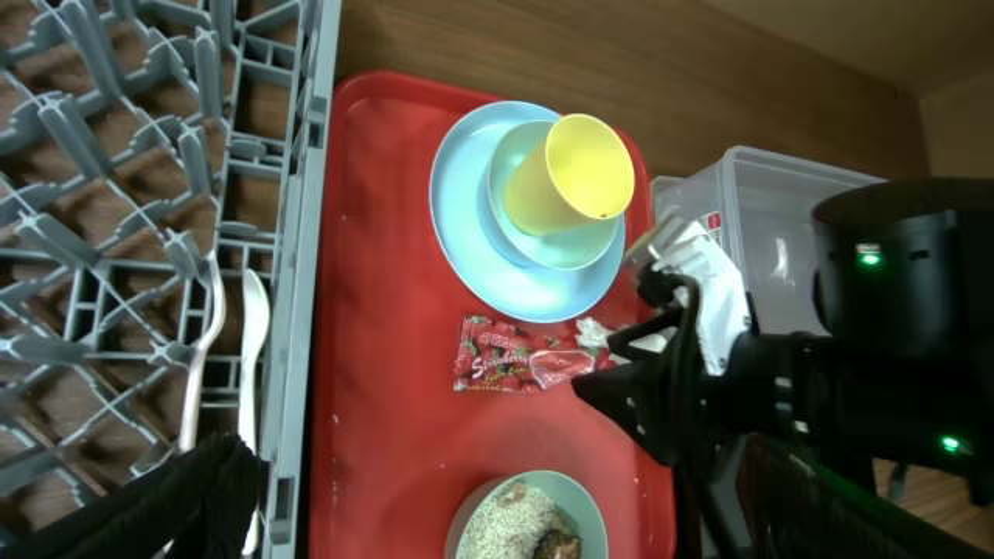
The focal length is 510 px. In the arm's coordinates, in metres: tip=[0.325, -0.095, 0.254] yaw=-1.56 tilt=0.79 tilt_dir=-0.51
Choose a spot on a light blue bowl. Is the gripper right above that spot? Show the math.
Light blue bowl: at (584, 244)
Spot straight below the gripper: (315, 407)
Offset right in the picture ≈ 0.189 m
Offset up in the picture ≈ 0.125 m
Picture right, in the arm's axes = (cos(yaw), sin(yaw)) = (cos(-1.56), sin(-1.56)) = (0.011, -1.000)
Picture up, in the arm's axes = (-sin(yaw), cos(yaw)) = (1.000, 0.011)
Move = offset right · picture right + offset up · picture up = 0.189 · (0.011, -1.000) + 0.125 · (1.000, 0.011) = (0.127, -0.188) m
Goal = tip + move = (0.325, -0.095) + (0.127, -0.188) = (0.452, -0.283) m
Distance to move = √(0.127² + (-0.188)²) = 0.227 m
Lined up (within 0.02 m)? 0.227 ≥ 0.02, so no
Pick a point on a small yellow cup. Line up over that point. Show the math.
Small yellow cup: at (589, 168)
Spot straight below the gripper: (315, 407)
Offset right in the picture ≈ 0.160 m
Offset up in the picture ≈ 0.164 m
Picture right, in the arm's axes = (cos(yaw), sin(yaw)) = (cos(-1.56), sin(-1.56)) = (0.011, -1.000)
Picture up, in the arm's axes = (-sin(yaw), cos(yaw)) = (1.000, 0.011)
Move = offset right · picture right + offset up · picture up = 0.160 · (0.011, -1.000) + 0.164 · (1.000, 0.011) = (0.166, -0.158) m
Goal = tip + move = (0.325, -0.095) + (0.166, -0.158) = (0.491, -0.253) m
Distance to move = √(0.166² + (-0.158)²) = 0.229 m
Lined up to begin with (within 0.02 m)? 0.229 ≥ 0.02, so no
